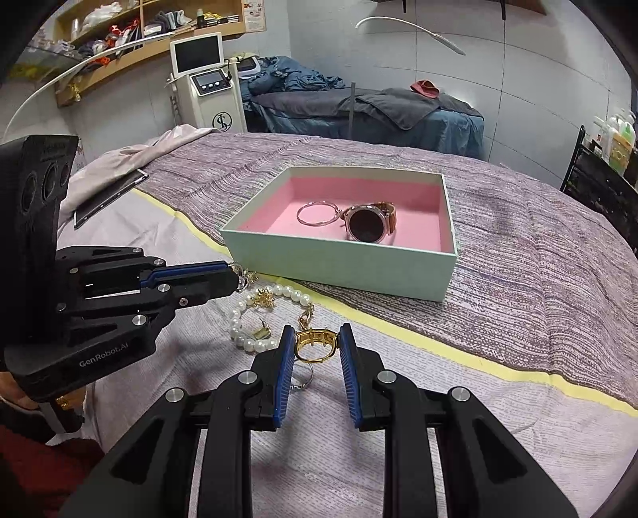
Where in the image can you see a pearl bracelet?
(243, 319)

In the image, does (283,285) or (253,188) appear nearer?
(283,285)

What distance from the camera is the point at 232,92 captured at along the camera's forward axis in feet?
3.775

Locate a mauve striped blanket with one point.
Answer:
(538, 255)

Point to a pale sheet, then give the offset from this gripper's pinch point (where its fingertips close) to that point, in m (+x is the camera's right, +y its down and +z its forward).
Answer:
[505,412], offset (0.115, 0.053, -0.030)

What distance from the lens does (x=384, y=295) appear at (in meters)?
0.193

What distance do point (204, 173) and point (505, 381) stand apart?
1.743ft

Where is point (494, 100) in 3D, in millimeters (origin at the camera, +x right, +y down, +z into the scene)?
(915, -875, 789)

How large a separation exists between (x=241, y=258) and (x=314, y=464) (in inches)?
7.22

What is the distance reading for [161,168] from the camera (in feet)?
1.610

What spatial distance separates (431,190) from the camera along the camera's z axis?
253 millimetres

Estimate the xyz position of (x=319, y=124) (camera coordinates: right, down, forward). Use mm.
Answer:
(4, -709, 1052)

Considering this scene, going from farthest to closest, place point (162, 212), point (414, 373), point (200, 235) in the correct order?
point (162, 212) → point (200, 235) → point (414, 373)

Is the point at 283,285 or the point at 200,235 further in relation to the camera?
the point at 200,235

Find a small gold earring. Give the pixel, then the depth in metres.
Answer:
[261,331], 0.180 metres

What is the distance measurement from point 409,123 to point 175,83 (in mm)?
1368

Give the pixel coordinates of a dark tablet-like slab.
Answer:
[108, 195]

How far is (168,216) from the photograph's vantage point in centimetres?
32.5

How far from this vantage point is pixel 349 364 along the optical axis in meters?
0.089

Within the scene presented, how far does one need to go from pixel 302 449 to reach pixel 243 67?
2.538 m

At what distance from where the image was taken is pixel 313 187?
0.310 meters

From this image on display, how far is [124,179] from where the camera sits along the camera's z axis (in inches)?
19.32

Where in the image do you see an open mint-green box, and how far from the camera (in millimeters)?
[343, 263], 184 millimeters
